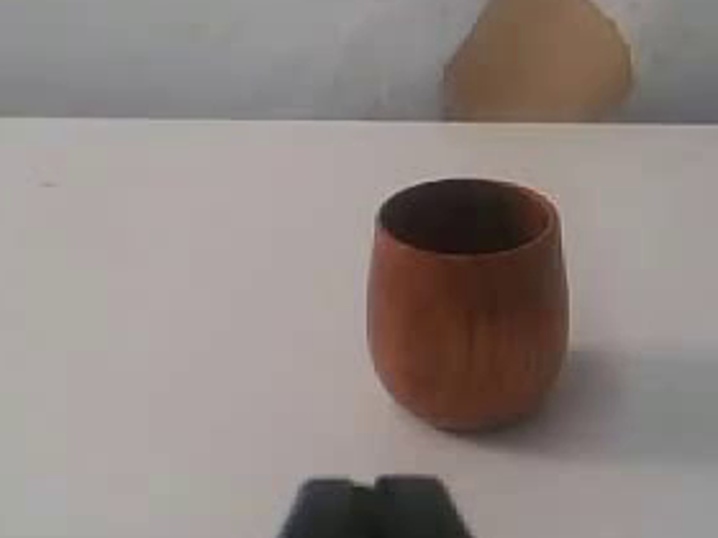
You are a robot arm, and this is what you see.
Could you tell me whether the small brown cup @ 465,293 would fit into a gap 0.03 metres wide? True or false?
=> false
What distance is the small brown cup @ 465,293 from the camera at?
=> 42.5 centimetres
